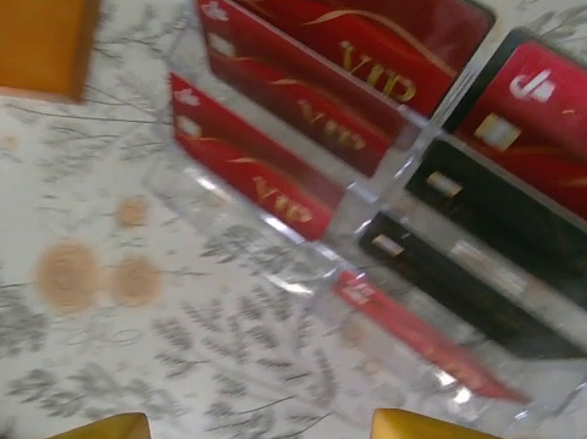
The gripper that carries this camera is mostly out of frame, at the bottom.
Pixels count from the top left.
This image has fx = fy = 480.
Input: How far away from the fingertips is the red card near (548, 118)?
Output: 11.8 centimeters
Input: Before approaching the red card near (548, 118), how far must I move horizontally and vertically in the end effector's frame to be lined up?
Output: right 8.3 centimeters; up 4.9 centimeters
